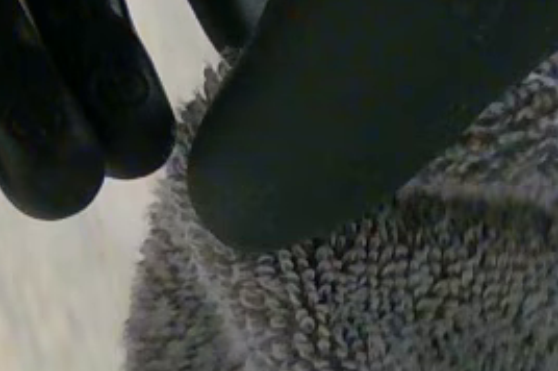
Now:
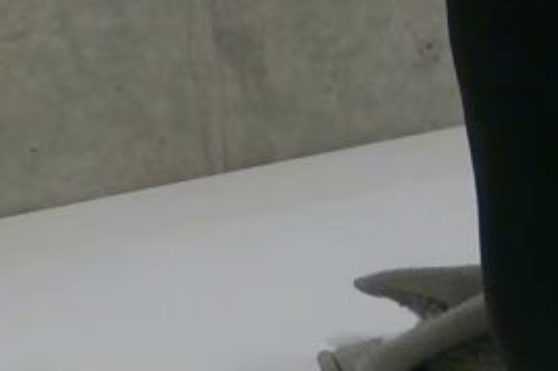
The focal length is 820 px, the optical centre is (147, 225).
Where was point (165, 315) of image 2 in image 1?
out of view
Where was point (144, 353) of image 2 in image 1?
out of view
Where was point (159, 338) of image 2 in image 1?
out of view
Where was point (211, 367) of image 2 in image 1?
out of view
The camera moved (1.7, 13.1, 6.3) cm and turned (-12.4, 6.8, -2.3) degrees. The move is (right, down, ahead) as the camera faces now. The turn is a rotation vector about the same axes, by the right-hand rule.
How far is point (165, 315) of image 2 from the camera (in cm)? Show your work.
Match in image 1: out of view, so can't triangulate
Depth by eye ≈ 42.1 cm
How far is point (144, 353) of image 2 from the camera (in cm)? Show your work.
Match in image 1: out of view, so can't triangulate
Depth by eye ≈ 38.4 cm
